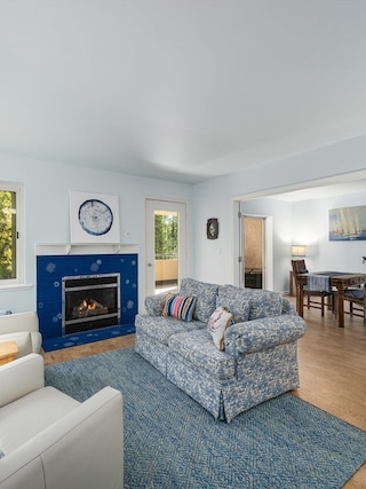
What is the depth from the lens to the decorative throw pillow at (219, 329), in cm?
224.4
